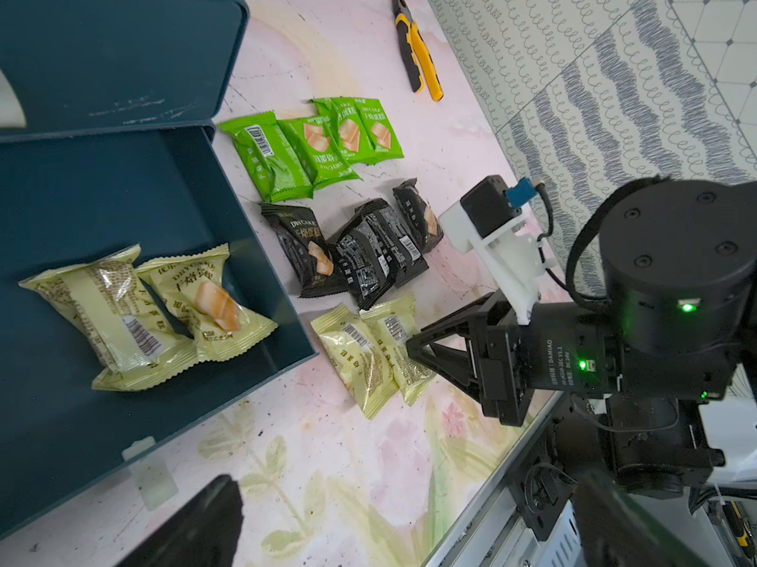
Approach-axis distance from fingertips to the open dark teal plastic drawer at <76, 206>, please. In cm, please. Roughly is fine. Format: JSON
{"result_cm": 15}
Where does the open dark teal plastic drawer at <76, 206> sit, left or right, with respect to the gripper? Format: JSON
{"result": "left"}
